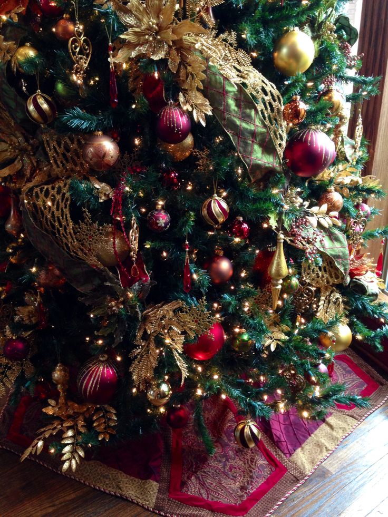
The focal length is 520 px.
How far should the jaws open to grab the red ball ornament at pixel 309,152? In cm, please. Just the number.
10.4
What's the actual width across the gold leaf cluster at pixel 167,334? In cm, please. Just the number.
14.3
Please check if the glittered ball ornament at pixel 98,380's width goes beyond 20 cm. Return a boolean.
false
